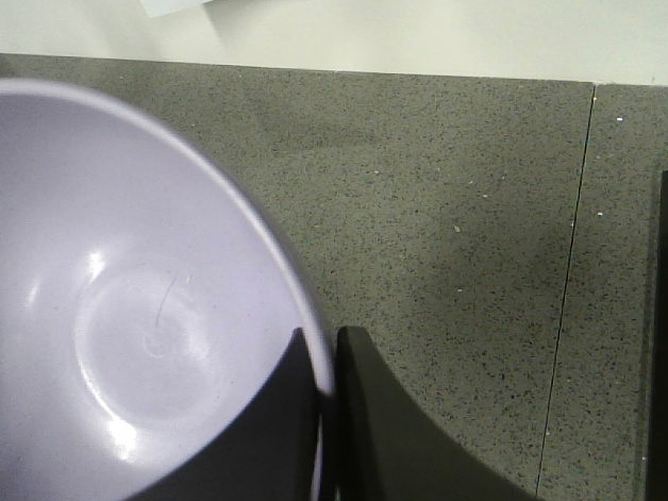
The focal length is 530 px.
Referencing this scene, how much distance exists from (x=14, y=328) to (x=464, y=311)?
321mm

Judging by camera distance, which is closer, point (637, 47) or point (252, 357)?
point (252, 357)

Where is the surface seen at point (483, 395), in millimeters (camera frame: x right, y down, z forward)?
(105, 102, 375)

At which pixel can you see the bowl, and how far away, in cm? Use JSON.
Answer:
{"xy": [130, 294], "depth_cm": 15.8}

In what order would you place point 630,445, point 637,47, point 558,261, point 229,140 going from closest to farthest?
point 630,445 → point 558,261 → point 637,47 → point 229,140

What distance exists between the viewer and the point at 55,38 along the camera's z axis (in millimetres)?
740

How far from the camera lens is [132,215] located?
147mm

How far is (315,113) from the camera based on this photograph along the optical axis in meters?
0.57

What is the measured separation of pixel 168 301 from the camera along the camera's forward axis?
15.6 centimetres

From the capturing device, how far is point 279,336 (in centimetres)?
13.7

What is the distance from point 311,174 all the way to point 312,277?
0.12 metres

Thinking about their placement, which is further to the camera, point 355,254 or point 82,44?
point 82,44

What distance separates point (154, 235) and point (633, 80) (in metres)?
0.49

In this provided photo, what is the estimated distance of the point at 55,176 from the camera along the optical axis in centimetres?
14.1

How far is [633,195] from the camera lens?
1.407ft

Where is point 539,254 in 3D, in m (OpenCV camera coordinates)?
(0.164, 0.003, 0.421)

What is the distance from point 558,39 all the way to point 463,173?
148 mm

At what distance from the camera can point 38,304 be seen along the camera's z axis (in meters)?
0.16
